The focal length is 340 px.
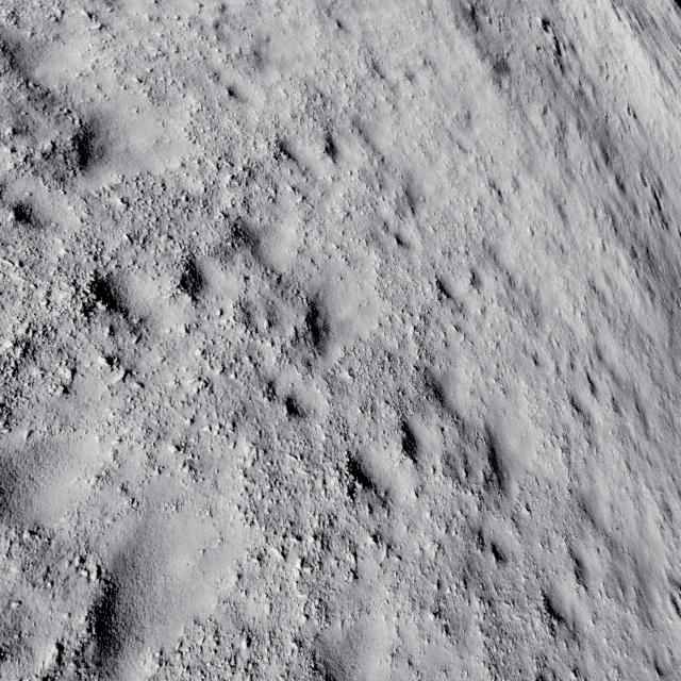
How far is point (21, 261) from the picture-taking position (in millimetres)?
4016

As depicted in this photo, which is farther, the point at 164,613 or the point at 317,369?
the point at 317,369

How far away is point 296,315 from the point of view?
5395mm

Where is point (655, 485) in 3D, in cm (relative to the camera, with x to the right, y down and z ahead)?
(754, 347, 813)

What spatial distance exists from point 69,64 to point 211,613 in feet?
25.3

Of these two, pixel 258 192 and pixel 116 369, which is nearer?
pixel 116 369

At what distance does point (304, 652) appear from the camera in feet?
12.7

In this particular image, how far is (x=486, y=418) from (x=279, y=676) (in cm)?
490

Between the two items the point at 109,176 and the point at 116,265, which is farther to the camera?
the point at 109,176

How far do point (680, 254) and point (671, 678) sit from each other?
14.5 meters

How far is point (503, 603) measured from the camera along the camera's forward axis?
521 cm

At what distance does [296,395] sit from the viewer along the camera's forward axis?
4.93m

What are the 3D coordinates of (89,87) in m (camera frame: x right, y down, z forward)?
(-3.78, -3.82, 5.14)

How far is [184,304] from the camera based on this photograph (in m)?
4.67

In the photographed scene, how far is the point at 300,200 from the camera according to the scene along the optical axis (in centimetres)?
617

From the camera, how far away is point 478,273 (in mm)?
7750

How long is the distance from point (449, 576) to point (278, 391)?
368cm

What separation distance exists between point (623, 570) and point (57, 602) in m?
9.12

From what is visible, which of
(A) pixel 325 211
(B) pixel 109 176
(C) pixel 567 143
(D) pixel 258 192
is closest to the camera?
(B) pixel 109 176

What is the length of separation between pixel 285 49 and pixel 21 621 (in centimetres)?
981

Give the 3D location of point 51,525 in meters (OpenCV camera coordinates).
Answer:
(-2.84, 1.81, 3.34)

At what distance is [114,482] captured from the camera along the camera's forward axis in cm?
367

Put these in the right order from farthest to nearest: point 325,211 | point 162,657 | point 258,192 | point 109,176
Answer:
point 325,211, point 258,192, point 109,176, point 162,657
